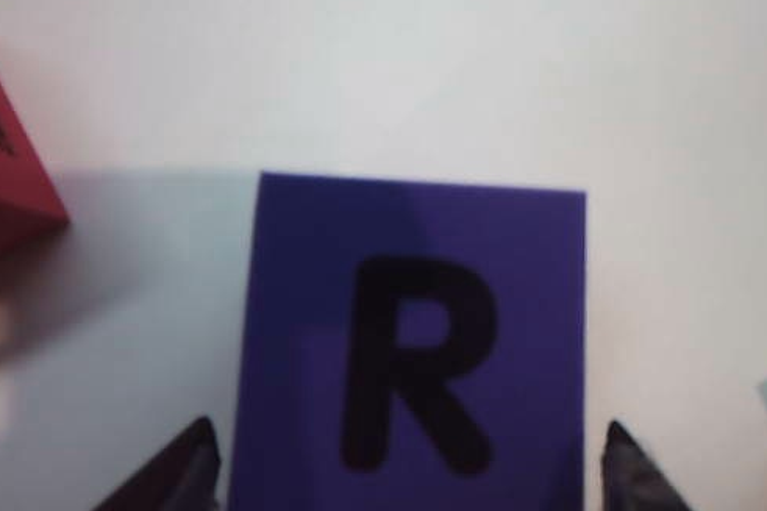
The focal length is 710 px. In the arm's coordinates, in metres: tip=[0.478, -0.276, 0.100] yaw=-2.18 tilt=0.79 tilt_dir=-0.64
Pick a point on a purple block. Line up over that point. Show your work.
Purple block: pixel (472, 271)
Going straight down, the gripper lands at: (409, 444)
Error right in the picture ≈ 0.008 m
Error up in the picture ≈ 0.024 m
Picture right, in the arm's axes = (cos(yaw), sin(yaw)) = (cos(-2.18), sin(-2.18)) = (-0.572, -0.820)
Picture up, in the arm's axes = (-sin(yaw), cos(yaw)) = (0.820, -0.572)
Move = error right × picture right + error up × picture up = 0.008 × (-0.572, -0.820) + 0.024 × (0.820, -0.572) = (0.015, -0.020) m
Goal = tip + move = (0.478, -0.276) + (0.015, -0.020) = (0.493, -0.296) m
Length of the move = √(0.015² + (-0.020)²) = 0.025 m
Lined up to begin with (within 0.02 m)? 0.025 ≥ 0.02, so no
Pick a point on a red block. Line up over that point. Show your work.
Red block: pixel (14, 207)
Going straight down, the gripper lands at: (409, 444)
Error right in the picture ≈ -0.076 m
Error up in the picture ≈ 0.037 m
Picture right, in the arm's axes = (cos(yaw), sin(yaw)) = (cos(-2.18), sin(-2.18)) = (-0.572, -0.820)
Picture up, in the arm's axes = (-sin(yaw), cos(yaw)) = (0.820, -0.572)
Move = error right × picture right + error up × picture up = -0.076 × (-0.572, -0.820) + 0.037 × (0.820, -0.572) = (0.074, 0.041) m
Goal = tip + move = (0.478, -0.276) + (0.074, 0.041) = (0.552, -0.235) m
Length of the move = √(0.074² + 0.041²) = 0.085 m
Lined up to begin with (within 0.02 m)? 0.085 ≥ 0.02, so no
